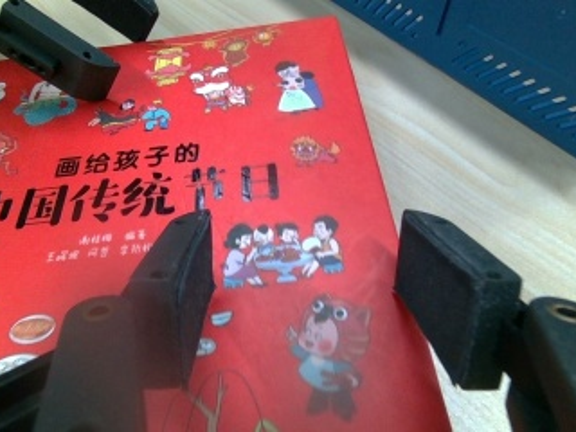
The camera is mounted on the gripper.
Which would the camera see as farther away: the cover at (114, 135) or the spot at pixel (490, 263)?
cover at (114, 135)
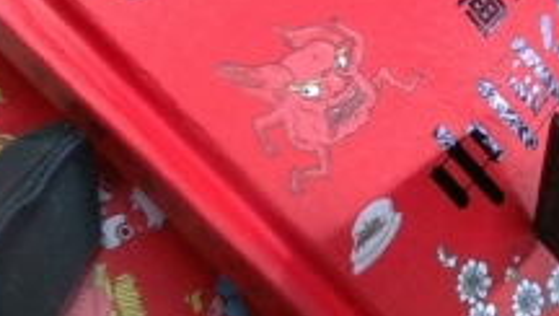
Which would the camera see as farther away: the spot at pixel (223, 286) or the spot at pixel (42, 60)?
spot at pixel (223, 286)
